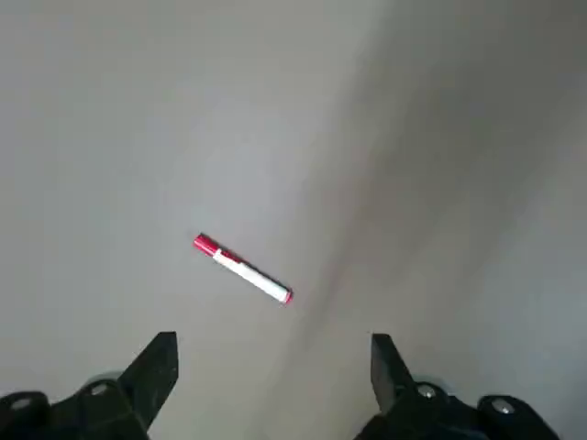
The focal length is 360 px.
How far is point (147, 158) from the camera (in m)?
0.42
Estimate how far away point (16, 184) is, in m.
0.44
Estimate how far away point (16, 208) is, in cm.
44.6
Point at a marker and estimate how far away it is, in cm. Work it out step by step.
Location: (204, 243)
Edges: (195, 238), (290, 299)
Span in the image = sqrt((290 - 195)**2 + (299 - 238)**2) = 113 px
Real span ~ 13.9 cm
Distance from the camera = focal length * real span / span in the image = 360 * 13.9 / 113 = 44.3 cm
